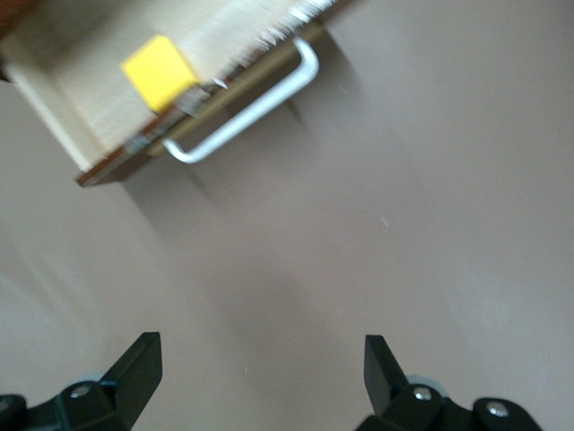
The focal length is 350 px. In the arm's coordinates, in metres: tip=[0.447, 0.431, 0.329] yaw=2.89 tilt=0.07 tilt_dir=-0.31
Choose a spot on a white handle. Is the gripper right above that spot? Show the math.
White handle: pixel (293, 83)
Where the gripper would land: (297, 232)
Error right in the picture ≈ 0.003 m
Error up in the picture ≈ 0.168 m
Picture right, in the arm's axes = (cos(yaw), sin(yaw)) = (cos(2.89), sin(2.89)) = (-0.969, 0.249)
Picture up, in the arm's axes = (-sin(yaw), cos(yaw)) = (-0.249, -0.969)
Move = error right × picture right + error up × picture up = 0.003 × (-0.969, 0.249) + 0.168 × (-0.249, -0.969) = (-0.045, -0.162) m
Goal = tip + move = (0.447, 0.431) + (-0.045, -0.162) = (0.402, 0.269) m
Distance to move = √((-0.045)² + (-0.162)²) = 0.168 m
Lined up (within 0.02 m)? 0.168 ≥ 0.02, so no
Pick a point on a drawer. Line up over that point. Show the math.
Drawer: pixel (65, 51)
Where the gripper would land: (297, 232)
Error right in the picture ≈ -0.240 m
Error up in the picture ≈ 0.213 m
Picture right, in the arm's axes = (cos(yaw), sin(yaw)) = (cos(2.89), sin(2.89)) = (-0.969, 0.249)
Picture up, in the arm's axes = (-sin(yaw), cos(yaw)) = (-0.249, -0.969)
Move = error right × picture right + error up × picture up = -0.240 × (-0.969, 0.249) + 0.213 × (-0.249, -0.969) = (0.180, -0.266) m
Goal = tip + move = (0.447, 0.431) + (0.180, -0.266) = (0.627, 0.165) m
Distance to move = √(0.180² + (-0.266)²) = 0.321 m
Lined up to begin with (within 0.02 m)? 0.321 ≥ 0.02, so no
